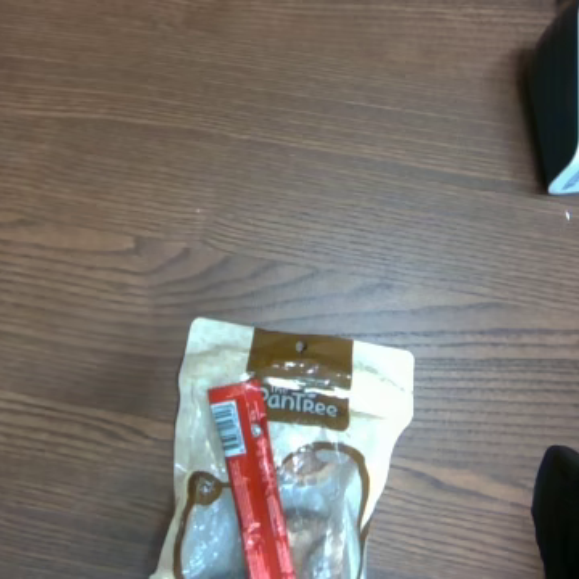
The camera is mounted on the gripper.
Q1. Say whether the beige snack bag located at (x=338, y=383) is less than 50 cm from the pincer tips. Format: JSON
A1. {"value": true}

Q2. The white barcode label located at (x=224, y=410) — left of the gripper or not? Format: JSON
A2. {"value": true}

